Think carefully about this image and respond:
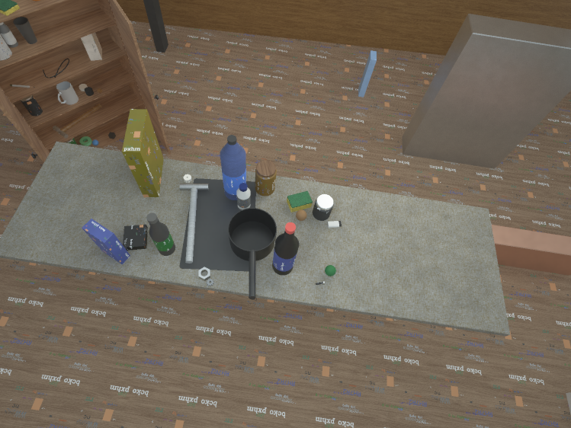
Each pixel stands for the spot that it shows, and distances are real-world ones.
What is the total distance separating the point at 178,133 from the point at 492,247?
6.754ft

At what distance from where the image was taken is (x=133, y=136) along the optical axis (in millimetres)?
1184

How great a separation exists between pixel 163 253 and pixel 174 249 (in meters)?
0.039

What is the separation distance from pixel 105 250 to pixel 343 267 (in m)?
0.822

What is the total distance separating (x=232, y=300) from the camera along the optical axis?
6.576 feet

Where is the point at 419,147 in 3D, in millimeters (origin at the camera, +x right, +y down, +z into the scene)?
(937, -467, 2544)

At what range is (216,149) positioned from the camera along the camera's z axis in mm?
2515

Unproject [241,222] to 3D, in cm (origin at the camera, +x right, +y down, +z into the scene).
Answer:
(-16.7, 3.3, 135.5)

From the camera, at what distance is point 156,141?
137.5cm

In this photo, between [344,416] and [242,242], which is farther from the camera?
[344,416]

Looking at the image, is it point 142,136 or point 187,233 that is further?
point 187,233

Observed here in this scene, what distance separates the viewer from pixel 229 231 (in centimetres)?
128.5

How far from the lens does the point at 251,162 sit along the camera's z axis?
248.5cm

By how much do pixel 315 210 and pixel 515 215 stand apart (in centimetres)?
180.1

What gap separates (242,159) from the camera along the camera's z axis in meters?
1.225

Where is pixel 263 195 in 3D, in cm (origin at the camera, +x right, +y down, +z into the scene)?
(-8.8, -7.3, 142.5)

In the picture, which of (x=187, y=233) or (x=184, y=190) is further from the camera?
(x=184, y=190)

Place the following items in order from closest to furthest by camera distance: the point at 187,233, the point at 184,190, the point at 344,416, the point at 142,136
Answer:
1. the point at 142,136
2. the point at 187,233
3. the point at 184,190
4. the point at 344,416

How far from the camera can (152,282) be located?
2015 millimetres

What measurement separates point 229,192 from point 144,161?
32.1 centimetres

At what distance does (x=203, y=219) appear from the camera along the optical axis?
1.363m

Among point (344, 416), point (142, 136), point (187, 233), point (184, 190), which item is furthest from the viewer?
point (344, 416)

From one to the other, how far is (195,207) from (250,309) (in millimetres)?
845
